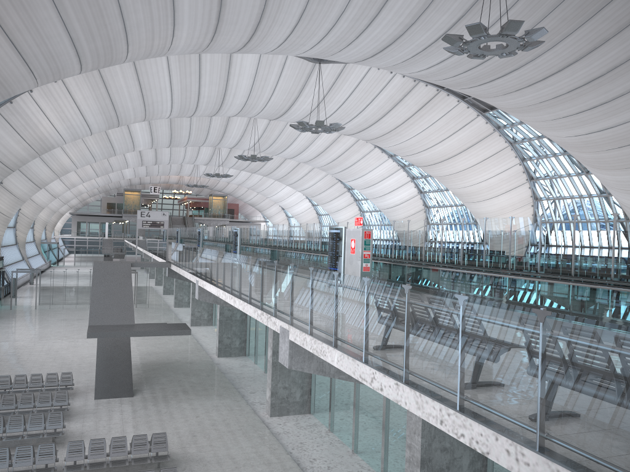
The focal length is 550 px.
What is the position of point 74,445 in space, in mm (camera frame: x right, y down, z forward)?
(-6452, 5628, 14615)

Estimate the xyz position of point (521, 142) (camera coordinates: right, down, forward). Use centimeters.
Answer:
(1761, -795, 4655)

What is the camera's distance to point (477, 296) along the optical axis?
12.1 m

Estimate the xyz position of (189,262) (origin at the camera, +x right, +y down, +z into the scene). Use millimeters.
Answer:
(-4786, 1023, 20855)

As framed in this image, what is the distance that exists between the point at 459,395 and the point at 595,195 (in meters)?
45.9

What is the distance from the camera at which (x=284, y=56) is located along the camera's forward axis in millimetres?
38895

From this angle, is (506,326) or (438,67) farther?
(438,67)

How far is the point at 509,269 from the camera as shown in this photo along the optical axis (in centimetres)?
1333

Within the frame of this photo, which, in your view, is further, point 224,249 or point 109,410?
point 224,249

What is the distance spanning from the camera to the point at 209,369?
86.0 ft

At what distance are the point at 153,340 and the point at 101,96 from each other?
17.4 metres

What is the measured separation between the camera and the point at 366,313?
6703 mm

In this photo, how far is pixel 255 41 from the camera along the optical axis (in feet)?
90.9

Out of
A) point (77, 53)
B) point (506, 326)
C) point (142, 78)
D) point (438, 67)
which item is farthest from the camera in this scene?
point (142, 78)

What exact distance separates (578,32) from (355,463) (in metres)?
24.1

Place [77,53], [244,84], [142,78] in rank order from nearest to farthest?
[77,53] < [142,78] < [244,84]

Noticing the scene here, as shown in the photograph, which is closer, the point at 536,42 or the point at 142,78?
the point at 536,42

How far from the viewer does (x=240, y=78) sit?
132 ft

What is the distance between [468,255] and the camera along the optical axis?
14896 mm

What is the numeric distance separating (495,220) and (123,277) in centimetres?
1721

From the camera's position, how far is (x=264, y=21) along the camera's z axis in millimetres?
25514

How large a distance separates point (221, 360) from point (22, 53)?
16778mm

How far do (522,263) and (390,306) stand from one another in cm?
792
